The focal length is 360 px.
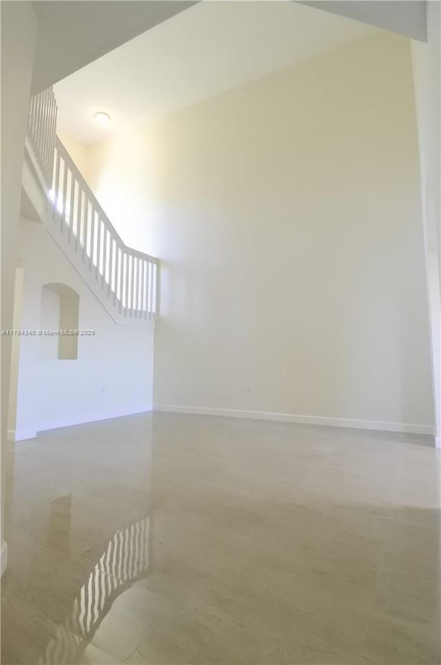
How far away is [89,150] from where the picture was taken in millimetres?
7355

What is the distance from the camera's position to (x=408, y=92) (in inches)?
178

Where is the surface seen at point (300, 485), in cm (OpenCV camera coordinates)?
(52, 101, 238)

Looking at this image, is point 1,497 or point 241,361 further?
point 241,361

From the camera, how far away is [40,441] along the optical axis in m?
3.56

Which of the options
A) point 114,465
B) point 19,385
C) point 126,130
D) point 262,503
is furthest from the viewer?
point 126,130

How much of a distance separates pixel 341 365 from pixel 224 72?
184 inches

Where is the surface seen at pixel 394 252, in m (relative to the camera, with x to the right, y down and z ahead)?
(2.14, -0.99, 4.46)

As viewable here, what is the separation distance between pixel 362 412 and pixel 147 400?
3193 millimetres

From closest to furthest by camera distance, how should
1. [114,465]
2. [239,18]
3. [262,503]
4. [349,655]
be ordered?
1. [349,655]
2. [262,503]
3. [114,465]
4. [239,18]

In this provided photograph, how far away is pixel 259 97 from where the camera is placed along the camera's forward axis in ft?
18.2

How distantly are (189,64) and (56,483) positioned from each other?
5771mm

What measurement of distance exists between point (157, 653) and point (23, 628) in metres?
0.43

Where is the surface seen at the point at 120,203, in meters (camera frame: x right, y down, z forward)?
(-1.86, -2.40, 6.74)

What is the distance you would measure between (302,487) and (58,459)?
1938 mm

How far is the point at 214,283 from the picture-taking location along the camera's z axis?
5.58 m

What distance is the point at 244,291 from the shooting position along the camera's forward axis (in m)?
5.34

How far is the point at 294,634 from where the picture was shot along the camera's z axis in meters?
1.08

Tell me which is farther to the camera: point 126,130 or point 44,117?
point 126,130

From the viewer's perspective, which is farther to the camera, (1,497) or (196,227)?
(196,227)

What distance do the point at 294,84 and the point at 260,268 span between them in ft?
9.01

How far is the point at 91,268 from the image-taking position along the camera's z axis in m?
4.71

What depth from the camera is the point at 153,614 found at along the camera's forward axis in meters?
1.16
